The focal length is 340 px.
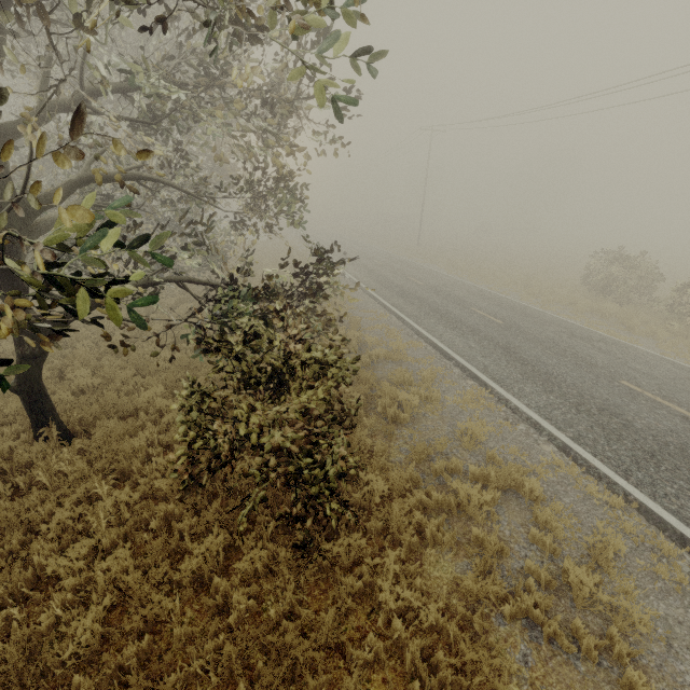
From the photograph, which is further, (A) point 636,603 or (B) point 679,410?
(B) point 679,410

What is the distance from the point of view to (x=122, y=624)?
13.1 ft

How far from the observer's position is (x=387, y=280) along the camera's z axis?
21.9 meters

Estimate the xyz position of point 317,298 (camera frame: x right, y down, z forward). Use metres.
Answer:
(-0.72, -1.23, 9.04)

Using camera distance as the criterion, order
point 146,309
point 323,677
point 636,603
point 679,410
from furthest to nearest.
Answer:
1. point 146,309
2. point 679,410
3. point 636,603
4. point 323,677

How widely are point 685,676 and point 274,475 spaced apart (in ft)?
16.9

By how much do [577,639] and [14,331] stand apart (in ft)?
20.8

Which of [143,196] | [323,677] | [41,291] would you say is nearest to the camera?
[41,291]

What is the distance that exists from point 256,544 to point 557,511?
5000 mm

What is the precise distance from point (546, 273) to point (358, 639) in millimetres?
27365

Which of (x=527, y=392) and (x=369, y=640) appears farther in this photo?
(x=527, y=392)

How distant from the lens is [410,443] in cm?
747

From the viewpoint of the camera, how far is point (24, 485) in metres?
6.05

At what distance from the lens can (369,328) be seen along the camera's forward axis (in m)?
14.0

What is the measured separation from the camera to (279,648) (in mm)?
3762

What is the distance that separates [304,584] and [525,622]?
112 inches

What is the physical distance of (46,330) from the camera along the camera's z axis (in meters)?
6.31

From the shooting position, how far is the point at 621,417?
814cm

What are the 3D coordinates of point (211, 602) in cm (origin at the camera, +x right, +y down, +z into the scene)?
(-168, 325, 436)

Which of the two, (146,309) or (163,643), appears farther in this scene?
(146,309)

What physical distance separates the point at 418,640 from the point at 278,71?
10.2 m
